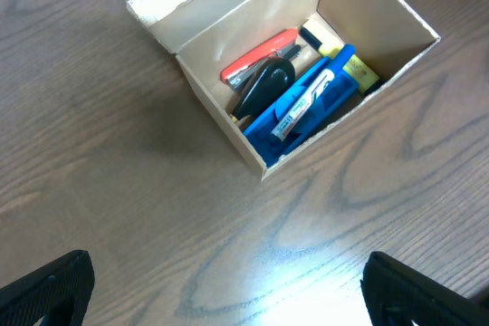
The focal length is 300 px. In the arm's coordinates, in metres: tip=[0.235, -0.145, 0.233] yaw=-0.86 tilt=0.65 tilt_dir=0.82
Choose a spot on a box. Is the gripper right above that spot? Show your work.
Box: pixel (207, 31)
Spot straight below the gripper: (241, 233)
Gap right in the picture ≈ -0.027 m
Gap up in the picture ≈ 0.184 m
Picture right, in the arm's axes = (cos(yaw), sin(yaw)) = (cos(-0.86), sin(-0.86)) = (0.652, -0.758)
Picture up, in the arm's axes = (-sin(yaw), cos(yaw)) = (0.758, 0.652)
Move = gap right · picture right + gap up · picture up = -0.027 · (0.652, -0.758) + 0.184 · (0.758, 0.652) = (0.122, 0.140) m
Goal = tip + move = (0.235, -0.145) + (0.122, 0.140) = (0.357, -0.005) m
Distance to move = √(0.122² + 0.140²) = 0.186 m
Lined up (within 0.02 m)? 0.186 ≥ 0.02, so no
